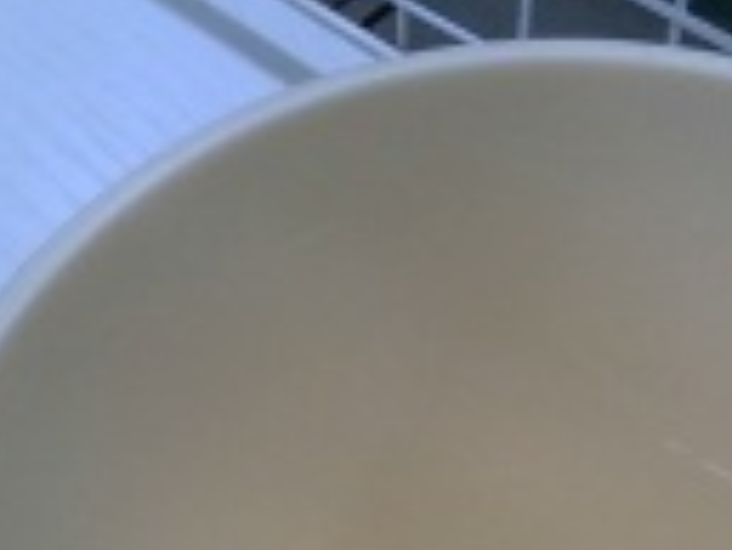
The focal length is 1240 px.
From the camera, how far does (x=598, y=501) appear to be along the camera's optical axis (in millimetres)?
118

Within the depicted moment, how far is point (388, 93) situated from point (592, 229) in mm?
20

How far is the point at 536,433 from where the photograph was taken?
114mm

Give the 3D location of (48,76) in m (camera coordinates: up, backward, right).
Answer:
(0.033, -0.215, -0.053)

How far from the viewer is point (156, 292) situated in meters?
0.09

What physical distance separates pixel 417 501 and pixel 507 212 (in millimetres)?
34

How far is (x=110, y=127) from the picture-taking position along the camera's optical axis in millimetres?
207

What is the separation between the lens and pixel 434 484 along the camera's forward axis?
0.12m

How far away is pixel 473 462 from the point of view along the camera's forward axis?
0.379 ft

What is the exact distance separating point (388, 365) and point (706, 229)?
28mm

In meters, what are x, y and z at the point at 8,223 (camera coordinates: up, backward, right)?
(0.007, -0.195, -0.055)

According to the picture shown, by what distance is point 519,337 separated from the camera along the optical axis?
0.10 metres

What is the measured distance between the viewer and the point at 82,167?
202 millimetres

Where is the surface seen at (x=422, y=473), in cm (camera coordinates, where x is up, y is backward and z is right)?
(-1.9, -11.5, 0.5)

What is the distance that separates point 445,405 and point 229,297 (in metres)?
0.03

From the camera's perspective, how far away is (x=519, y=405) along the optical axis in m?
0.11

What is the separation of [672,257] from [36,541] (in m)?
0.05
